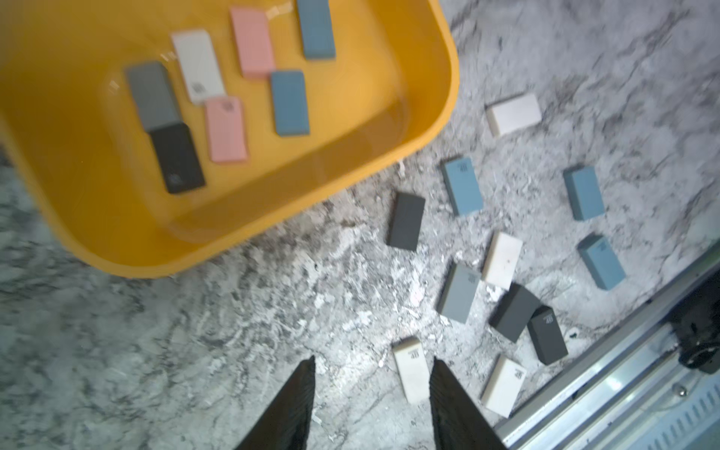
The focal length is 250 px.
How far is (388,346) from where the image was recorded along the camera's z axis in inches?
8.51

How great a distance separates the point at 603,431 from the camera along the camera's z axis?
244 millimetres

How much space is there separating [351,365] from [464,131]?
0.213m

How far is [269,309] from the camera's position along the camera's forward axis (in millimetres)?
203

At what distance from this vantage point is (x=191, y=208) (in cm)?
19.1

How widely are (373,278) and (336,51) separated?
178mm

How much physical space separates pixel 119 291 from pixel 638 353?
1.532 feet

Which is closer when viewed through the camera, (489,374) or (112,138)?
(112,138)

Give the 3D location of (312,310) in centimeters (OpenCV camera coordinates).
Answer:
(-4.6, 6.2, 20.7)

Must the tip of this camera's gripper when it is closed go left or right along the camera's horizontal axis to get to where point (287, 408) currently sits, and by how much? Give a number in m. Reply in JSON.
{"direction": "left", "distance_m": 0.024}

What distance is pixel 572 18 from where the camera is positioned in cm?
23.4

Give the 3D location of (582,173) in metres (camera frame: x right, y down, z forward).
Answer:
(0.196, -0.049, 0.229)

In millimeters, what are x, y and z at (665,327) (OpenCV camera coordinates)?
(301, 92, 254)

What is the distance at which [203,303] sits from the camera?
0.197 m

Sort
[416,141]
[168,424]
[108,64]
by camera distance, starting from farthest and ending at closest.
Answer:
1. [168,424]
2. [108,64]
3. [416,141]

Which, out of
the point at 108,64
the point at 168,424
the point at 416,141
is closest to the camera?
the point at 416,141

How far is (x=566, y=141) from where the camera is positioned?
0.236 meters

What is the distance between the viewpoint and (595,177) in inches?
9.10

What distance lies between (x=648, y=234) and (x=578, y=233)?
0.081m

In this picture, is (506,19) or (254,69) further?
(506,19)

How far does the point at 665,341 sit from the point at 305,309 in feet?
1.181

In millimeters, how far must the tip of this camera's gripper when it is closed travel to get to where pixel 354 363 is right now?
130

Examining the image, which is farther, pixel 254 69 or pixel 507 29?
pixel 507 29

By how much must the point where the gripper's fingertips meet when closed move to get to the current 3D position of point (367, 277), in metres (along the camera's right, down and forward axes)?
(0.000, -0.013, 0.118)

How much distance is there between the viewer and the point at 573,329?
240 millimetres

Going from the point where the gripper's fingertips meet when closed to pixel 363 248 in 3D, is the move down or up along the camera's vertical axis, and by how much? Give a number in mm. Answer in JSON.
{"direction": "up", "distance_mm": 36}

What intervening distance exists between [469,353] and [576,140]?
21.2 cm
